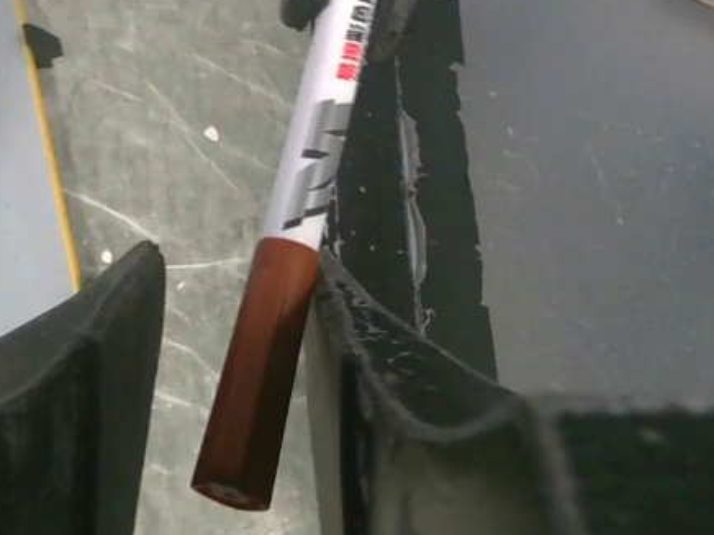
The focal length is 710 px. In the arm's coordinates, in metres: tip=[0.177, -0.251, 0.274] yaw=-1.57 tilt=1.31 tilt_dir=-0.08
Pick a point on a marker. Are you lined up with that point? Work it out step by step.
Marker: pixel (241, 442)
Going straight down, the gripper lands at: (232, 260)
Error right in the image: about -0.006 m
Error up in the image: about -0.038 m
Image right, in the arm's axes = (cos(yaw), sin(yaw)) = (cos(-1.57), sin(-1.57)) = (0.001, -1.000)
Image up, in the arm's axes = (-sin(yaw), cos(yaw)) = (1.000, 0.001)
Move = error right * image right + error up * image up = -0.006 * (0.001, -1.000) + (-0.038) * (1.000, 0.001) = (-0.038, 0.006) m
Goal = tip + move = (0.177, -0.251) + (-0.038, 0.006) = (0.139, -0.245) m
Distance to move = sqrt((-0.038)^2 + 0.006^2) = 0.038 m
Lined up (within 0.02 m)? 0.038 >= 0.02, so no
